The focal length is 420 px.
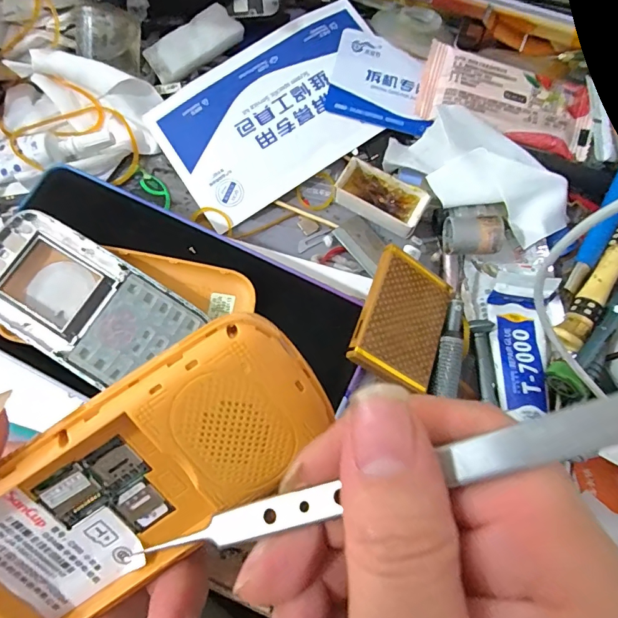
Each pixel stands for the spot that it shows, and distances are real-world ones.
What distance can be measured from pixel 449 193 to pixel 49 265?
0.673 ft

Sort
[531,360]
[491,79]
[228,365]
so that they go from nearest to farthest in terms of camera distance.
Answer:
[228,365] < [531,360] < [491,79]

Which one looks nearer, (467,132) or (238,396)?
(238,396)

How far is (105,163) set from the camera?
235mm

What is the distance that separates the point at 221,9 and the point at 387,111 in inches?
4.49

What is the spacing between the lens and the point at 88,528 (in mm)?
119

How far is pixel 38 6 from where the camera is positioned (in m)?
0.236

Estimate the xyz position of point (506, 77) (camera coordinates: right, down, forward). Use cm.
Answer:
(11.0, -12.9, 23.3)

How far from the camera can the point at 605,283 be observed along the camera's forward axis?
0.208 metres

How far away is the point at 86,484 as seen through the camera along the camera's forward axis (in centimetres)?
11.5

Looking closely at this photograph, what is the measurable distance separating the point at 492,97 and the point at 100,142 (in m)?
0.217

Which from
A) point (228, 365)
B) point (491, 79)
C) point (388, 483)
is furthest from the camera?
point (491, 79)

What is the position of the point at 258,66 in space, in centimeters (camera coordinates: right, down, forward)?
(-2.9, -13.8, 23.8)

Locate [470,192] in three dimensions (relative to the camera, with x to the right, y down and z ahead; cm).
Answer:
(8.4, -6.1, 21.9)

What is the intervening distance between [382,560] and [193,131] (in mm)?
228

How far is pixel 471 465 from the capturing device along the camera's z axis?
9.3 centimetres

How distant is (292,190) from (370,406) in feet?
0.566

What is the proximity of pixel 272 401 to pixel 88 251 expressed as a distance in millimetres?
142

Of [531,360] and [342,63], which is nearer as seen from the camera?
[531,360]

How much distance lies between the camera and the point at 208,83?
23.9cm

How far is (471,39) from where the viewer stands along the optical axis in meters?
0.249

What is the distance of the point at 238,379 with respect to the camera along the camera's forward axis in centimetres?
10.8

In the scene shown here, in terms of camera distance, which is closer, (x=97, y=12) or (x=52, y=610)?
(x=52, y=610)
